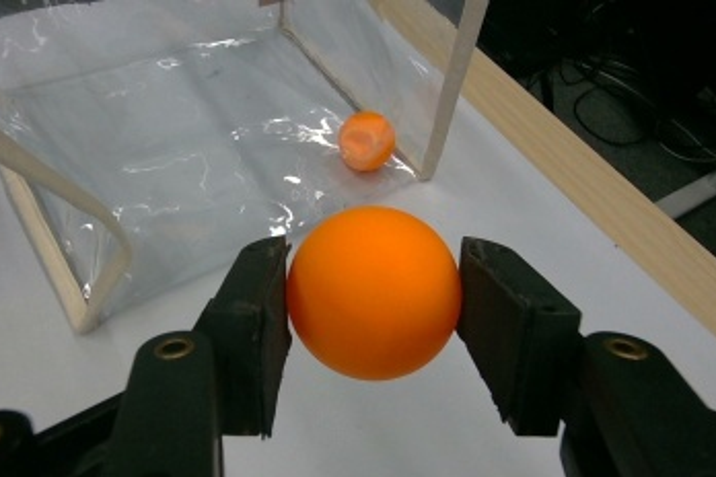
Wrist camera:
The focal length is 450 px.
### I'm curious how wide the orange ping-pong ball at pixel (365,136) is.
0.037m.

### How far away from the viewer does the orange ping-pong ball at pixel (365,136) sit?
0.295m.

